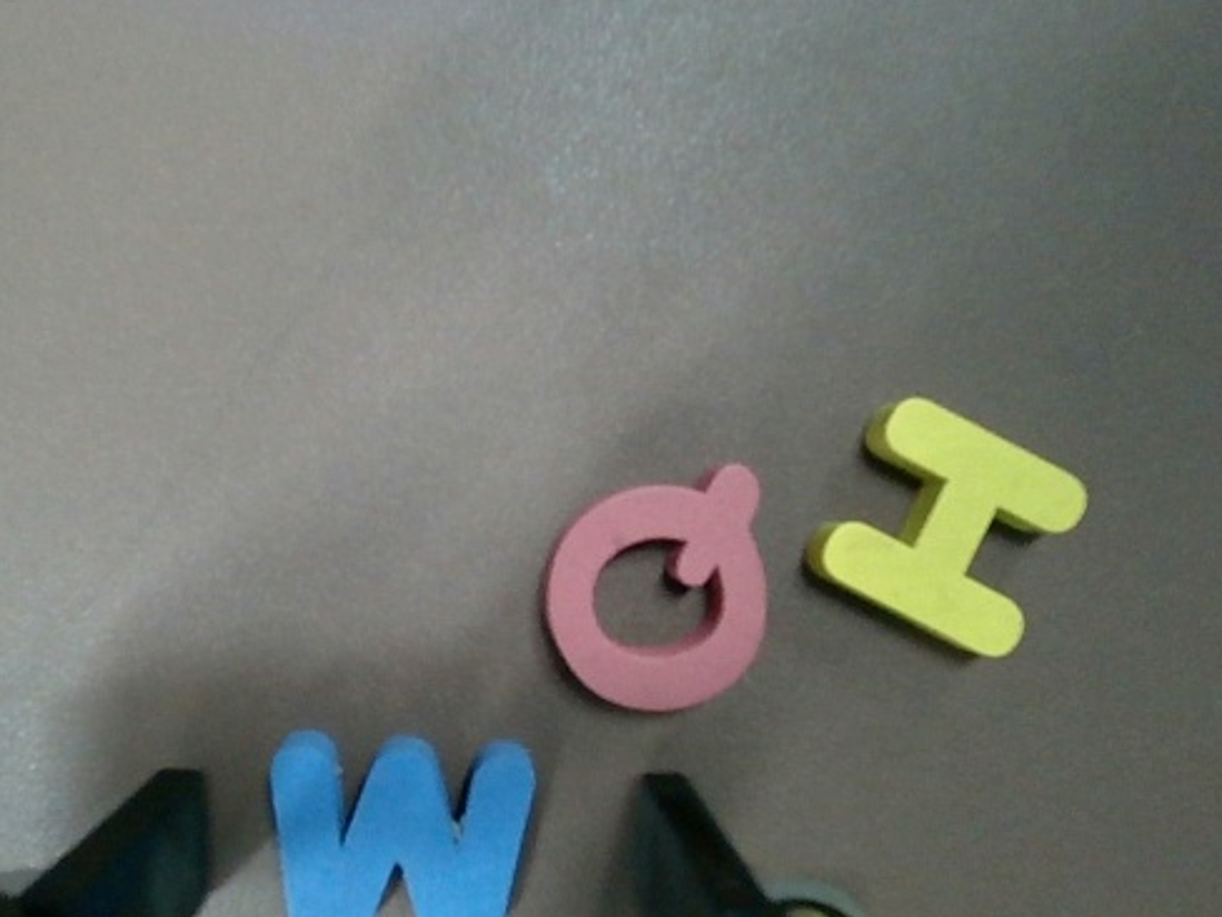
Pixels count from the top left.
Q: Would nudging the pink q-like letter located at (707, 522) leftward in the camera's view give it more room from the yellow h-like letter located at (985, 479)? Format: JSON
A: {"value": "yes"}
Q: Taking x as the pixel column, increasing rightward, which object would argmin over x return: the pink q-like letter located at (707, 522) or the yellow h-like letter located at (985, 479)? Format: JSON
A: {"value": "the pink q-like letter"}
